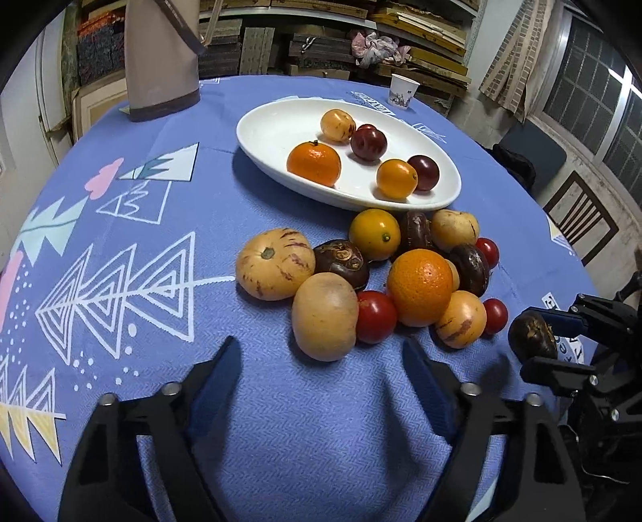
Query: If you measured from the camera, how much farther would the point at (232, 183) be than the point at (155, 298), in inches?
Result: The point at (232, 183) is farther by 3.0 in.
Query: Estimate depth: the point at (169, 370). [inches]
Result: I'd say 4.4 in.
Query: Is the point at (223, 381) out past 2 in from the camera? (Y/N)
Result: Y
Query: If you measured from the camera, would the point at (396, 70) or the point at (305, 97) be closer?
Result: Going with the point at (305, 97).
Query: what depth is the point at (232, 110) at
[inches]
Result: 13.0 in, roughly.
